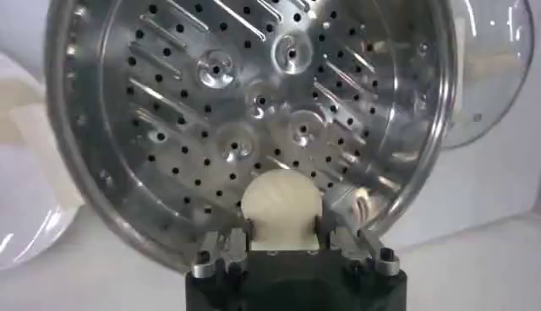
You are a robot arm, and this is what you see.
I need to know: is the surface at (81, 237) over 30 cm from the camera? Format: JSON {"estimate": true}
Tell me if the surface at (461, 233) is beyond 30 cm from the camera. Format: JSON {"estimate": true}
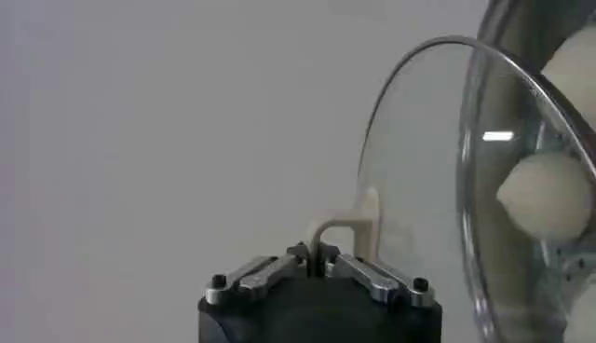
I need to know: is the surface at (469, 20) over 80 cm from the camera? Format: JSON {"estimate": false}
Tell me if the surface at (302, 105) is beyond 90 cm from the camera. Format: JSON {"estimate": false}
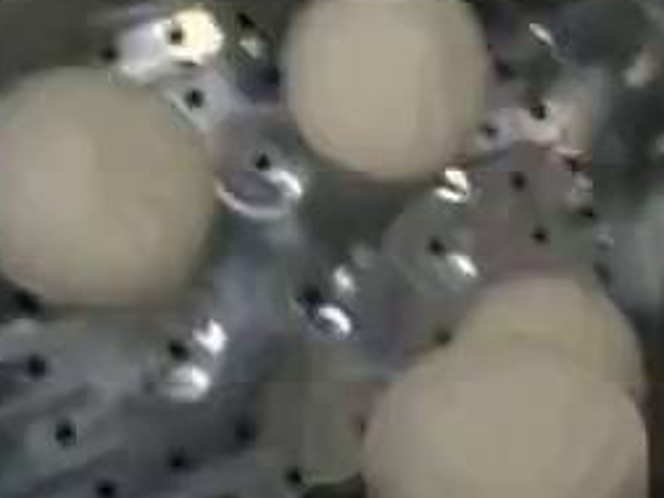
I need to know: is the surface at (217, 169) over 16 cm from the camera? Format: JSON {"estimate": true}
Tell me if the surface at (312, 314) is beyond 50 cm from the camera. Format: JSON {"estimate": false}
